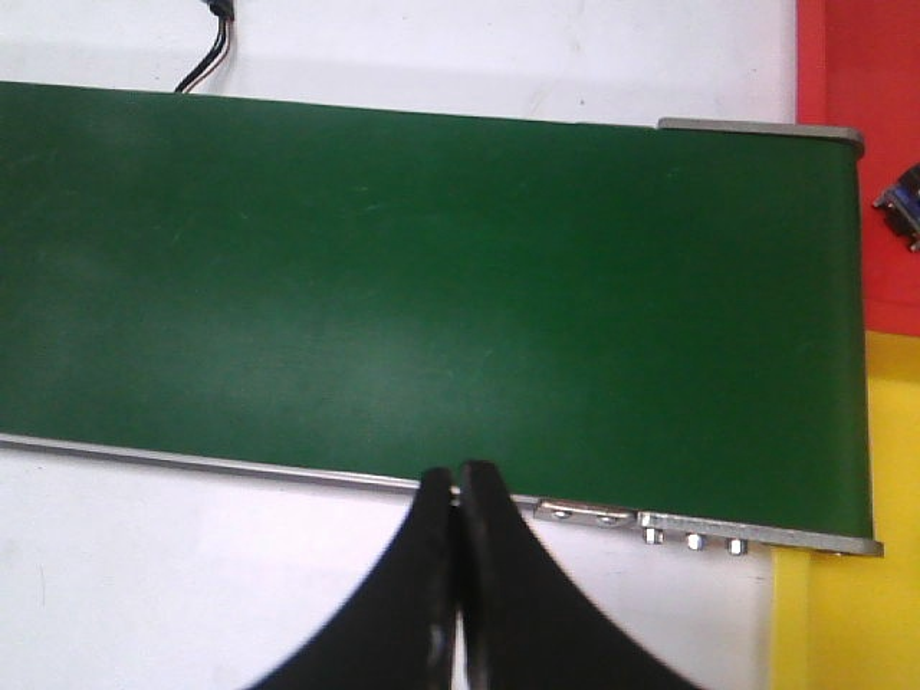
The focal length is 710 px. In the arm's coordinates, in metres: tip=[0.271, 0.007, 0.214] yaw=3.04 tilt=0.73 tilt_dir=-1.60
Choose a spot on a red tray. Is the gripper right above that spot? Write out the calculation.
Red tray: pixel (857, 43)
Where the gripper would land: (498, 561)
Offset right in the picture ~ 0.195 m
Offset up in the picture ~ 0.256 m
Picture right, in the arm's axes = (cos(yaw), sin(yaw)) = (cos(3.04), sin(3.04)) = (-0.995, 0.101)
Picture up, in the arm's axes = (-sin(yaw), cos(yaw)) = (-0.101, -0.995)
Move = offset right * picture right + offset up * picture up = 0.195 * (-0.995, 0.101) + 0.256 * (-0.101, -0.995) = (-0.220, -0.235) m
Target = tip + move = (0.271, 0.007) + (-0.220, -0.235) = (0.051, -0.228) m
Distance to move = sqrt((-0.220)**2 + (-0.235)**2) = 0.322 m
Lined up (within 0.02 m)? 0.322 >= 0.02, so no
